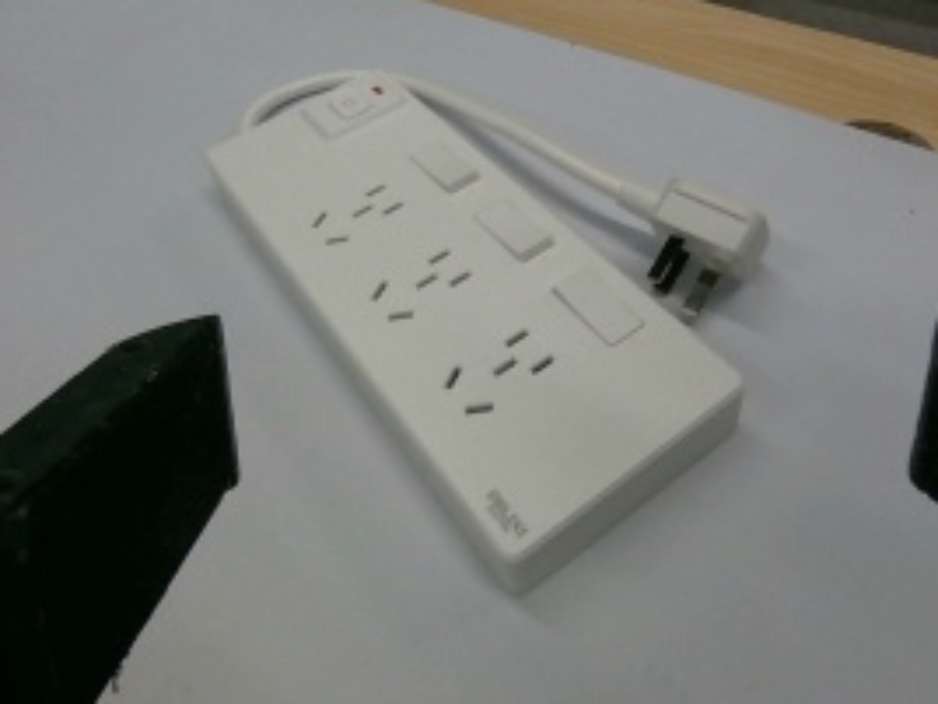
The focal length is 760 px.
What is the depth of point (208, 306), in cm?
28.8
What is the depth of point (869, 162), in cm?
30.4
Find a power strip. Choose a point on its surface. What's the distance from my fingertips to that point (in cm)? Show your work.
Where the fingertips would meet: at (566, 338), depth ≈ 11.2 cm
Power strip: at (551, 390), depth ≈ 21.9 cm
Ahead = object depth − fingertip depth = 21.9 − 11.2 = 10.7 cm
Right of the fingertips ≈ 0.4 cm
Down from the fingertips ≈ 2.1 cm
Distance = √(ahead² + right² + down²) = √(10.7² + 0.4² + 2.1²) = 10.9 cm
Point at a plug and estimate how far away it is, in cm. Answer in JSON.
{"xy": [715, 229], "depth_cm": 24.4}
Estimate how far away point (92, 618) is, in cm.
6.7
